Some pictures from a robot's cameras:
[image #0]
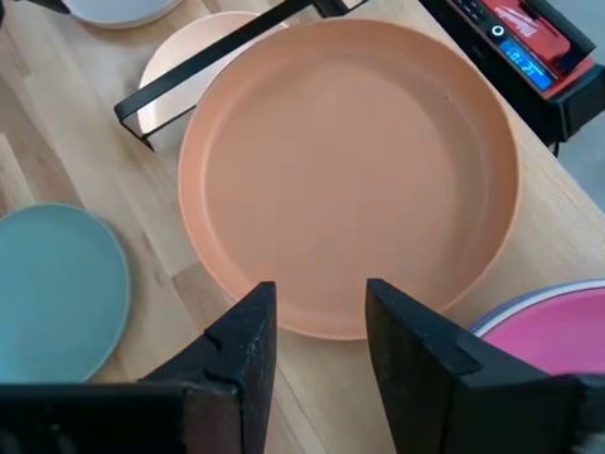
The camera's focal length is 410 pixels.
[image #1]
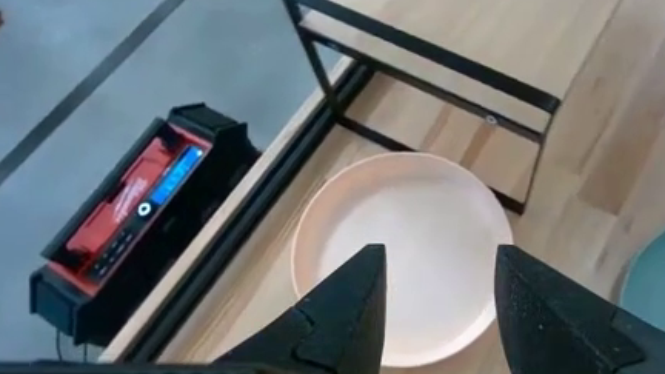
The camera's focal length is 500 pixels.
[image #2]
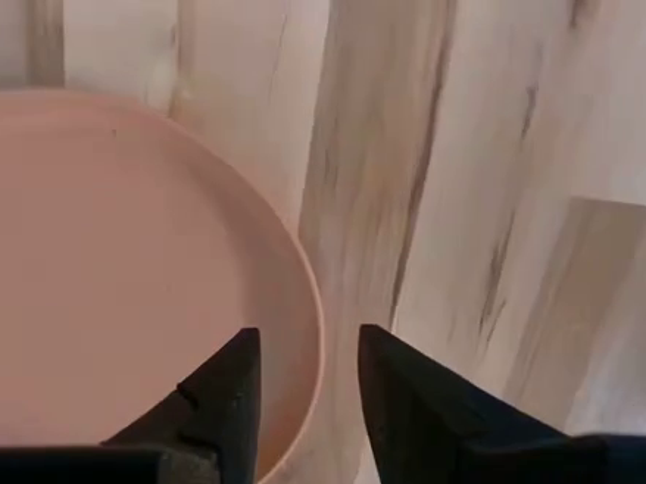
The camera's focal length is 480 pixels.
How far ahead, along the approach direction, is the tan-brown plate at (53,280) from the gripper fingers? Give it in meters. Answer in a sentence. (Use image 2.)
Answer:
Along the gripper's pointing direction, the tan-brown plate at (53,280) lies ahead of the fingertips by 0.086 m.
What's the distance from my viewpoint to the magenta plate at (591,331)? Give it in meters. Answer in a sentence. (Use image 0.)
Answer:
Measured from the camera, the magenta plate at (591,331) is 0.193 m away.
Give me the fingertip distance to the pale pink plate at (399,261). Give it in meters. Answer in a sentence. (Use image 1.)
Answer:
The gap from the gripper tips to the pale pink plate at (399,261) is around 0.329 m.
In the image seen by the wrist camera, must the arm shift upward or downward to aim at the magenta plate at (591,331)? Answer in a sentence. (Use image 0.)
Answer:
For pointing at the magenta plate at (591,331), the required shift in the wrist image is down.
